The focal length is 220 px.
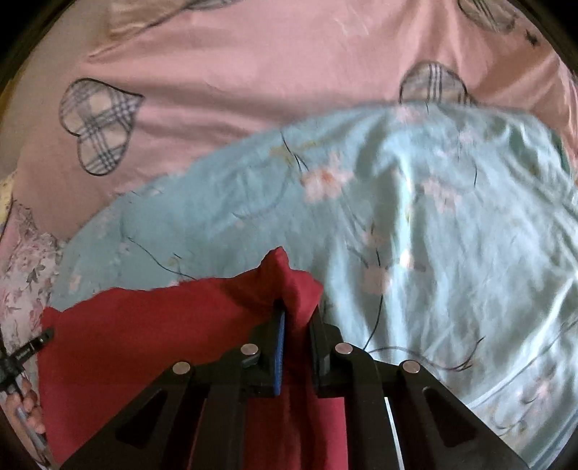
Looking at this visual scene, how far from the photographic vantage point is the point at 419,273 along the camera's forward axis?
17.0 centimetres

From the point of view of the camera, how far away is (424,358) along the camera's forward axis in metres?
0.13

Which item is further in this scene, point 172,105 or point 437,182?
point 172,105

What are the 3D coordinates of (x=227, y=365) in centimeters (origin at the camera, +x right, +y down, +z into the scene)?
(-2.2, 3.9, 6.5)

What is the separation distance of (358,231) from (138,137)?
36.7cm

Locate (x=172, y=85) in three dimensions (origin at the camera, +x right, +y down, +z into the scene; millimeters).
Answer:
(-171, -230, 219)

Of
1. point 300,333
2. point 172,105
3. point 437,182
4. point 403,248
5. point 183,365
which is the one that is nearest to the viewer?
point 183,365

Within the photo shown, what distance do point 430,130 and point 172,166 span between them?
0.41m

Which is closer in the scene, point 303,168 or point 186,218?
point 303,168

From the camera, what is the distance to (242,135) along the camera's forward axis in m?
0.31

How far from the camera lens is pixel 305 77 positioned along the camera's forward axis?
0.25 meters

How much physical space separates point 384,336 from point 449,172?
210 mm

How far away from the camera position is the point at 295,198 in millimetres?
256

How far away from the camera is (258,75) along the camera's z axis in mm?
235

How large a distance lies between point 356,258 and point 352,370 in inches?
5.68

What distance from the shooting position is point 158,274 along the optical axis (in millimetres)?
283

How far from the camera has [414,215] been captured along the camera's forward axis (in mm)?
201

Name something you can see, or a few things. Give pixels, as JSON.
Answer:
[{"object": "red garment", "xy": [144, 347]}]
